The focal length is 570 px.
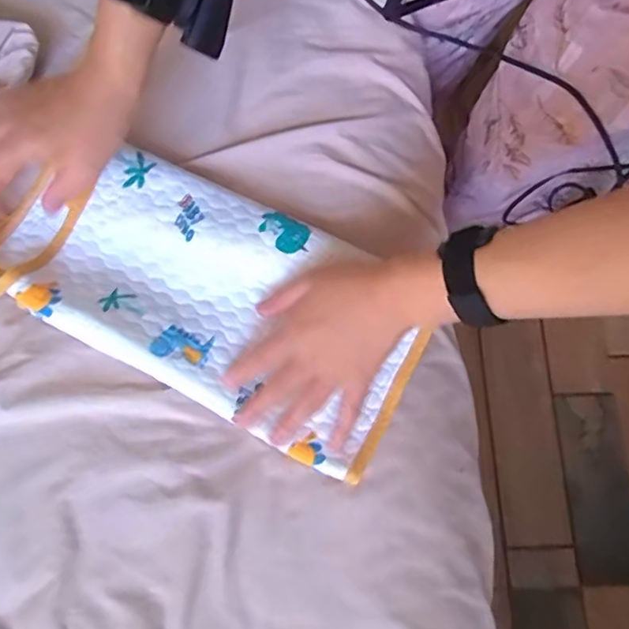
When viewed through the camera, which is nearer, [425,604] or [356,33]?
[425,604]

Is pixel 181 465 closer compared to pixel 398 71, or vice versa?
pixel 181 465

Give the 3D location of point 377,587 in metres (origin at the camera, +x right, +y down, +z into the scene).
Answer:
(0.045, 0.201, 0.439)

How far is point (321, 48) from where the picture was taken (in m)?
0.559

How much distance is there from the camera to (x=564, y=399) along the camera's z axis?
1.078 meters

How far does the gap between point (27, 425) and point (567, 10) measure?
1.818 feet

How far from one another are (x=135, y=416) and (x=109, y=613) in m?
0.142

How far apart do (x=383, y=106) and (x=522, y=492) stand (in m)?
0.778

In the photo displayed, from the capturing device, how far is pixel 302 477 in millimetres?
461

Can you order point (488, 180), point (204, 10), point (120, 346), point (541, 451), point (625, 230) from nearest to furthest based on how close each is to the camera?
point (625, 230) → point (204, 10) → point (120, 346) → point (488, 180) → point (541, 451)

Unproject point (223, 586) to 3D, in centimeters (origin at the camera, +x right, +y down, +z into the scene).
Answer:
(-6.8, 20.1, 43.2)

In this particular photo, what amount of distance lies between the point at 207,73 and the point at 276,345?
288 mm

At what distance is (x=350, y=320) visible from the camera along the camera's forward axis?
1.374 feet

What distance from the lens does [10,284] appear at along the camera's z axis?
443mm

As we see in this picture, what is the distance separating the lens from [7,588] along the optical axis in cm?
42.7

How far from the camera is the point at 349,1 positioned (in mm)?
554

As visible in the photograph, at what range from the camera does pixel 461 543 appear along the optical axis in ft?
1.571

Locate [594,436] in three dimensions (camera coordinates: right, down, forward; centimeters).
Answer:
(49.0, 21.2, 106.2)

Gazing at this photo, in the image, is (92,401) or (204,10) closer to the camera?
(204,10)

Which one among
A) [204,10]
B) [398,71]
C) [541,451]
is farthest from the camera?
[541,451]

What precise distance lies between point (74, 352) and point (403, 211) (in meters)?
0.311

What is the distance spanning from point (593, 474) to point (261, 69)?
2.940 ft

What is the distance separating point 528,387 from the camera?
1087 millimetres
